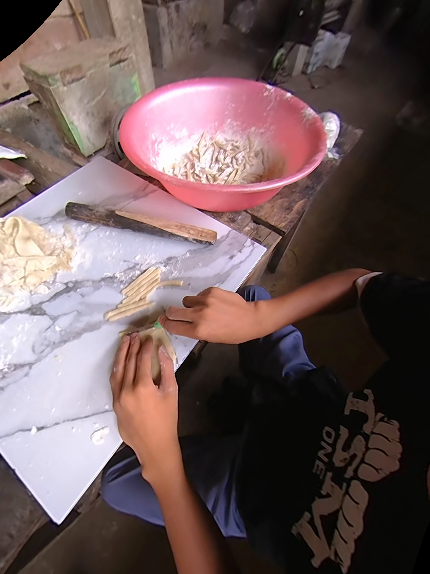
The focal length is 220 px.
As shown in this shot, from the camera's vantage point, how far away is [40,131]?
1.264 meters

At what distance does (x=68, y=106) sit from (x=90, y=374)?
851 mm

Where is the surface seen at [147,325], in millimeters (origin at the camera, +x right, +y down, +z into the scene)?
(-112, 64, 357)

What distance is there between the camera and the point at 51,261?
0.399 meters

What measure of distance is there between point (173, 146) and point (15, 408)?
63.2 cm

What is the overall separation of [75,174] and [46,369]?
1.468 ft

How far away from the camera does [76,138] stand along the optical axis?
764 millimetres

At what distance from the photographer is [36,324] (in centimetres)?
35.9

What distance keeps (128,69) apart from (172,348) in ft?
3.396

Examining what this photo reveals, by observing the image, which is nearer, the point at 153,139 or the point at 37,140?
the point at 153,139

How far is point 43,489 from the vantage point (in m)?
0.268

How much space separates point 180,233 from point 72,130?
0.693m

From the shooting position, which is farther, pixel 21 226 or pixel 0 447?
pixel 21 226

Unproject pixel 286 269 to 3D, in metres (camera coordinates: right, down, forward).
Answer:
(0.474, -0.118, 1.427)

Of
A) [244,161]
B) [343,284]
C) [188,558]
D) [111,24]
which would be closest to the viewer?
[188,558]

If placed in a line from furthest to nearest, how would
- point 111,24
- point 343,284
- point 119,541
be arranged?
point 111,24 > point 119,541 > point 343,284

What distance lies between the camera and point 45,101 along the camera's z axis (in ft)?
2.308

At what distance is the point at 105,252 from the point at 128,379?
0.259 meters

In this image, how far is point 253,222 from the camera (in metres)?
0.506

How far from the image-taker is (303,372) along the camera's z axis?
0.529 meters

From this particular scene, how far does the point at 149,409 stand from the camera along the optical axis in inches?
10.71

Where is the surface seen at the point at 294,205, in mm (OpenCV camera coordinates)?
(188, -191, 509)

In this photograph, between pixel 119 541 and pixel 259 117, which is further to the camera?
pixel 119 541
